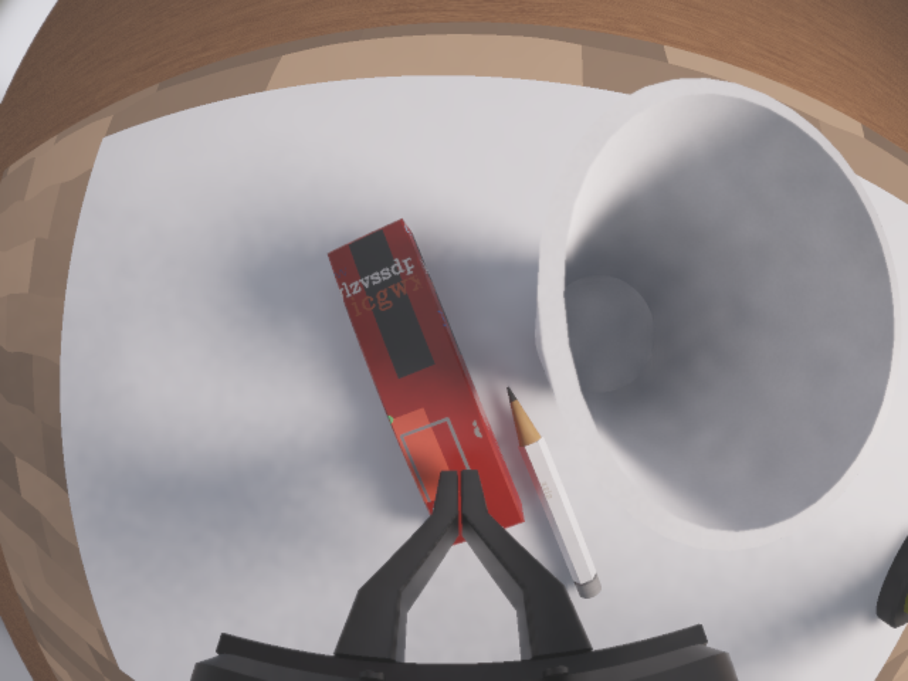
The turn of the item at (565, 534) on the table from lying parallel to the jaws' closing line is 68°.
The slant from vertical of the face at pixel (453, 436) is 90°.
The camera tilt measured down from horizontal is 84°.
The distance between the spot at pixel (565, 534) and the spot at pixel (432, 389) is 7.4 centimeters.
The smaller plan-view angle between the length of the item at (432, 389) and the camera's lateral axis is 68°.
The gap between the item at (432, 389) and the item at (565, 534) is 0.7 centimeters.
